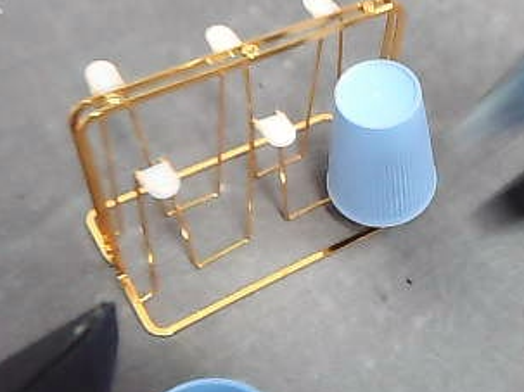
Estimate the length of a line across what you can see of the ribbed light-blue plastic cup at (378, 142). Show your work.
Real size ≈ 6.7 cm
Edge pixels: (331, 142), (429, 142)
Size in the image = 429 - 331 = 98 px
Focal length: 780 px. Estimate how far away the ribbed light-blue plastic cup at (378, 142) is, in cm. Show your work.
Depth = focal length * real size / size in the image = 780 * 6.7 / 98 = 53.3 cm
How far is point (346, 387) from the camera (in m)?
0.531
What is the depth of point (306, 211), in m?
0.625
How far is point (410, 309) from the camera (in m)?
0.571
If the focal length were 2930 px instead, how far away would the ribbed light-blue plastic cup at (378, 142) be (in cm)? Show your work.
Depth = focal length * real size / size in the image = 2930 * 6.7 / 98 = 200.3 cm
